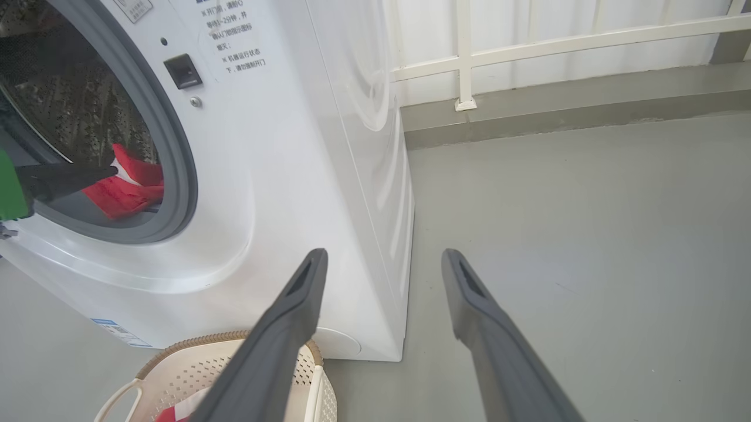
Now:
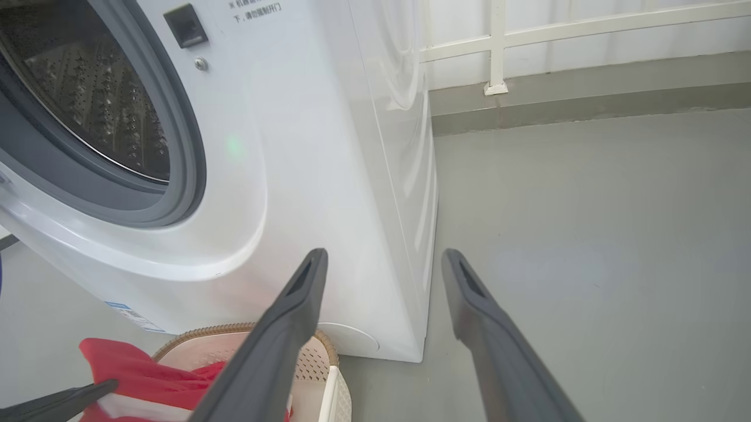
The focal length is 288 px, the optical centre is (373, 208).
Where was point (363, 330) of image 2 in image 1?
[345, 332]
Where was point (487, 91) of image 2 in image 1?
[457, 107]
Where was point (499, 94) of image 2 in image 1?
[469, 109]
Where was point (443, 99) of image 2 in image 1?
[416, 115]
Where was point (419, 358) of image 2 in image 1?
[398, 358]
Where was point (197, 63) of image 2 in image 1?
[192, 101]
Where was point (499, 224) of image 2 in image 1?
[471, 230]
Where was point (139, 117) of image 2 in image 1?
[124, 138]
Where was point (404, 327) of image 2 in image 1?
[382, 327]
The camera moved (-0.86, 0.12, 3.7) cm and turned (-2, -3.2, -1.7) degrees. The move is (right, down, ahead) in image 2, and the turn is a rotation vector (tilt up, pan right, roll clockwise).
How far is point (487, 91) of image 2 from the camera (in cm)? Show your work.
Match in image 1: (457, 107)
Lens distortion: small
With the camera's turn undone = (457, 107) rotated by (2, 3.2, 1.7) degrees = (479, 96)
Parallax in x = 479 − 487 = -8 px, too small to triangulate
Depth by eye ≈ 85.4 cm
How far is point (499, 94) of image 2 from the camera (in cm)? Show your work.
Match in image 1: (469, 109)
Lens distortion: small
With the camera's turn undone = (469, 109) rotated by (2, 3.2, 1.7) degrees = (492, 99)
Parallax in x = 492 − 499 = -7 px, too small to triangulate
Depth by eye ≈ 85.8 cm
